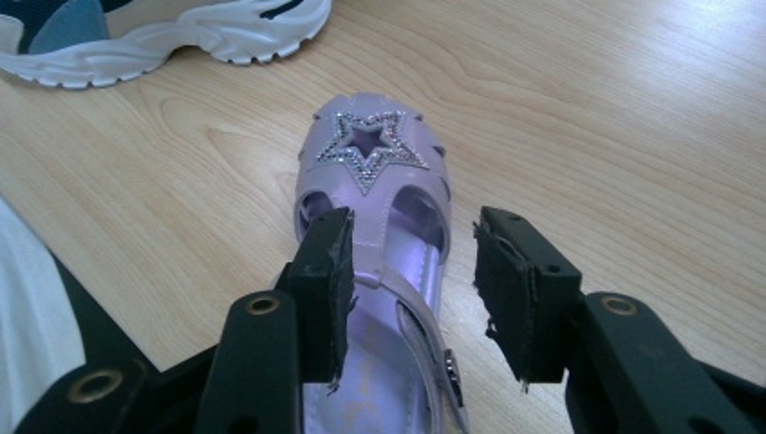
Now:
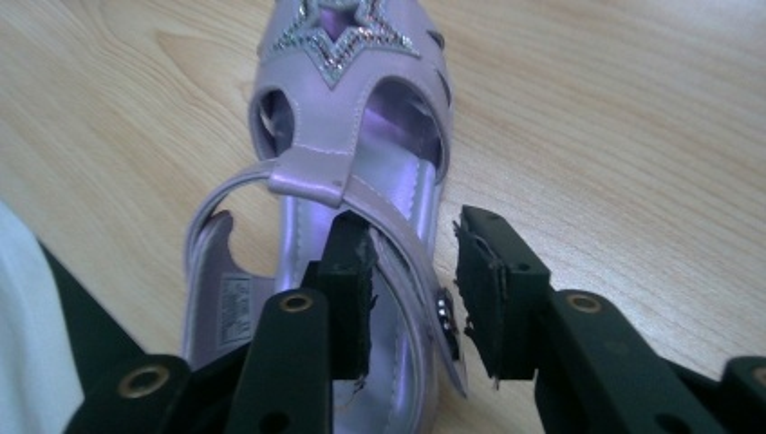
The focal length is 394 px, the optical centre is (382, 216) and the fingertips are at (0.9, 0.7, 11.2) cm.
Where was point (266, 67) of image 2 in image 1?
[311, 173]
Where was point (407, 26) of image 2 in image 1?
[418, 144]
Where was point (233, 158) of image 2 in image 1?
[270, 236]
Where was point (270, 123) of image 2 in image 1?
[305, 211]
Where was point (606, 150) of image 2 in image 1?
[573, 239]
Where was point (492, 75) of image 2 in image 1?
[482, 174]
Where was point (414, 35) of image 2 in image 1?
[424, 151]
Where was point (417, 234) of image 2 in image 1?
[426, 304]
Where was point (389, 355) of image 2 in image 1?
[402, 405]
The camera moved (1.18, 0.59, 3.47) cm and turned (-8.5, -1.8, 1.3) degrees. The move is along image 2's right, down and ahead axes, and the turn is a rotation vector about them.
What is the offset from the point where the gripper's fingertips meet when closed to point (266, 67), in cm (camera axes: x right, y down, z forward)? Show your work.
Match in image 1: (311, 173)
Lens distortion: small
Without the rotation = (311, 173) rotated by (8.5, 1.8, -1.3) degrees = (320, 114)
Shift in x = 320 - 266 = 54 px
Pixels from centre = 320 - 382 = -62 px
Depth = (focal length × move right - pixels from centre × move ahead) / shift = (394 × 1.18 - (-62) × 3.47) / 54 = (464.92 - (-215.14)) / 54 = 680.06 / 54 = 12.6 cm
Right of the camera = (x - centre x) × depth / focal length = (266 - 382) × 12.6 / 394 = -3.7 cm
Down from the camera = (y - centre y) × depth / focal length = (67 - 216) × 12.6 / 394 = -4.8 cm
Offset = (right, down, depth) - fingertips = (-3.7, -4.8, 12.6) - (0.9, 0.7, 11.2) = (-4.6, -5.5, 1.4) cm
Between the fingers? no
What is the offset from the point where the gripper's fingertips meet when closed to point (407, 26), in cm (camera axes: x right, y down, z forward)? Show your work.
Match in image 1: (418, 144)
Lens distortion: small
Without the rotation = (418, 144) rotated by (8.5, 1.8, -1.3) degrees = (430, 80)
Shift in y = 80 - 26 = 54 px
Pixels from centre = 80 - 216 = -136 px
Depth = (focal length × move down - pixels from centre × move ahead) / shift = (394 × 0.59 - (-136) × 3.47) / 54 = (232.46 - (-471.92)) / 54 = 704.38 / 54 = 13.0 cm
Right of the camera = (x - centre x) × depth / focal length = (407 - 382) × 13.0 / 394 = 0.8 cm
Down from the camera = (y - centre y) × depth / focal length = (26 - 216) × 13.0 / 394 = -6.3 cm
Offset = (right, down, depth) - fingertips = (0.8, -6.3, 13.0) - (0.9, 0.7, 11.2) = (-0.1, -7.0, 1.8) cm
Between the fingers? no
